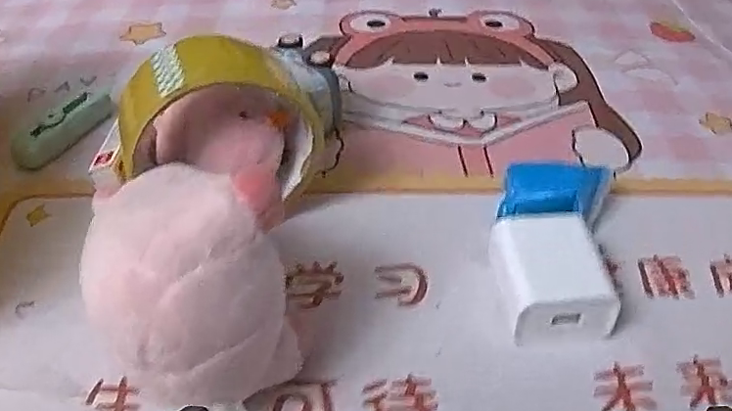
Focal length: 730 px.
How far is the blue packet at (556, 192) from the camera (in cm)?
36.5
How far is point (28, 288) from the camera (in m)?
0.293
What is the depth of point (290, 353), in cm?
25.7
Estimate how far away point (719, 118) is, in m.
0.453
